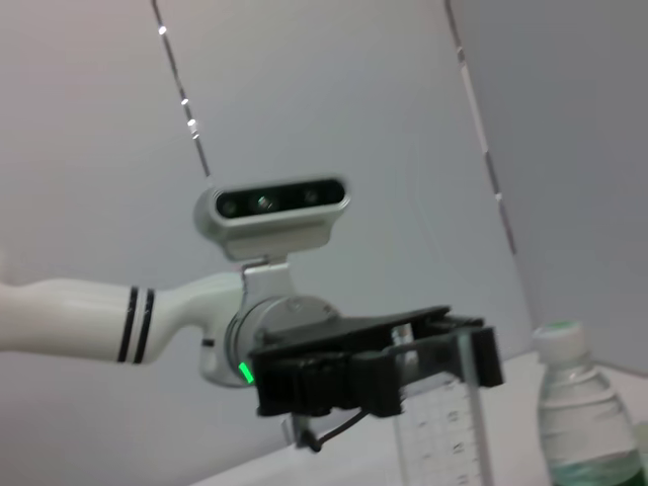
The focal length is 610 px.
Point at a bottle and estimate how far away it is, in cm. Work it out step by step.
Pixel: (577, 406)
Edge pixels: (538, 419), (621, 399)
Apparent span = √((621 − 538)² + (419 − 399)²) = 85 px
Physical span ≈ 5.4 cm
Distance = focal length × physical span ÷ apparent span = 610 × 5.4 ÷ 85 = 38.8 cm
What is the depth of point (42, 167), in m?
0.795
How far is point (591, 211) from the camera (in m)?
0.732
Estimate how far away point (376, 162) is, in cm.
89.3
